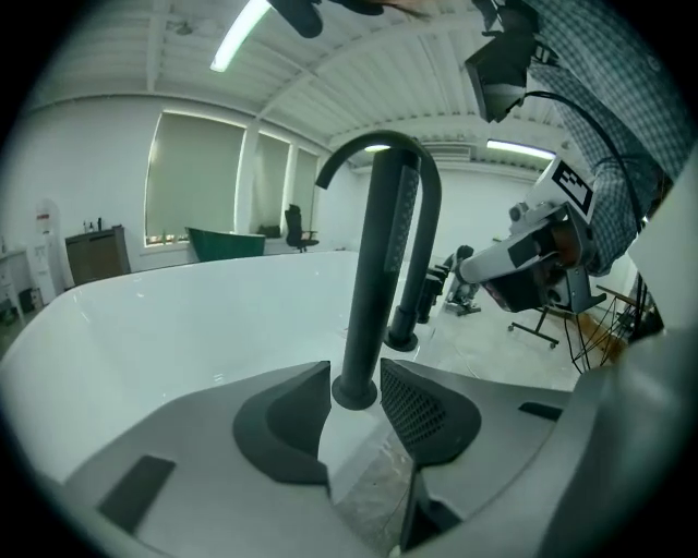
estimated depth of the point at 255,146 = 8 feet
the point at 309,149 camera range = 11 feet
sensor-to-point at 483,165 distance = 8 feet
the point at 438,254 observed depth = 13 feet
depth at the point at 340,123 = 9 feet
